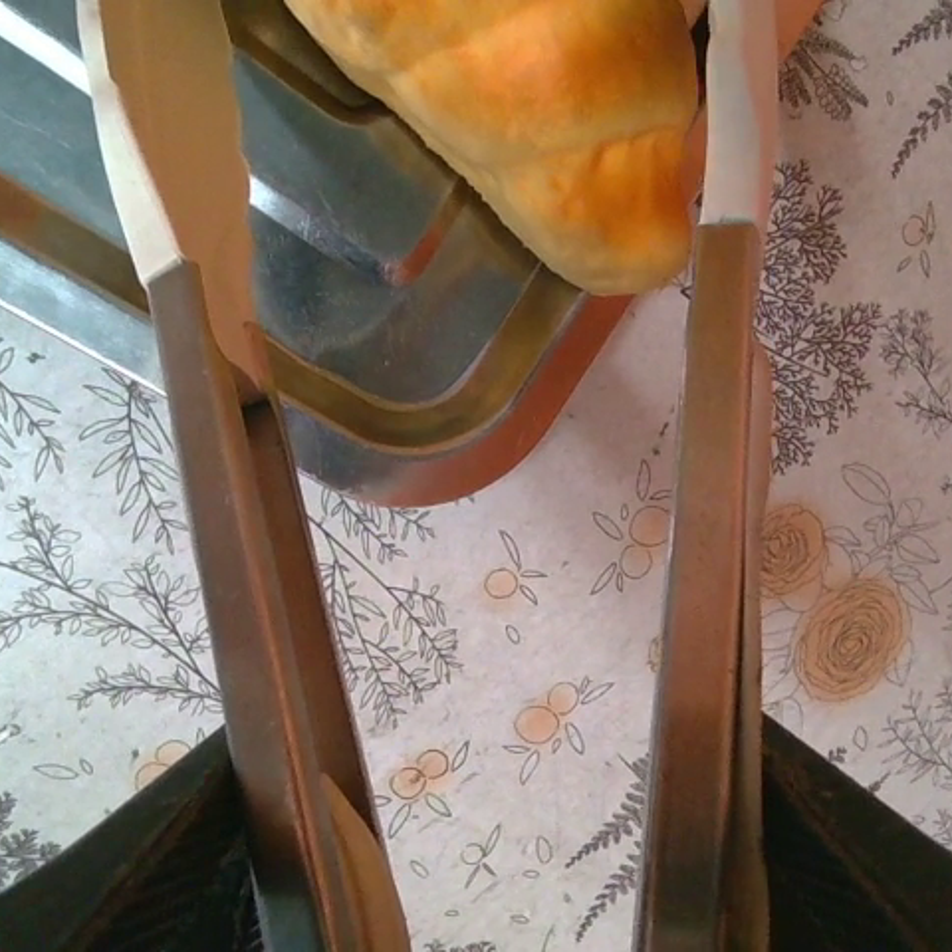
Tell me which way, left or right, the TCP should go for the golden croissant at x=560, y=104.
right
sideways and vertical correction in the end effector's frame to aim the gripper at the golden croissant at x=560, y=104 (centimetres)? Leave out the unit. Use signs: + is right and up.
[1.1, 7.1]
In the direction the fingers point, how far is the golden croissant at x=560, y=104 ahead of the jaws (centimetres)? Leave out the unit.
7.0
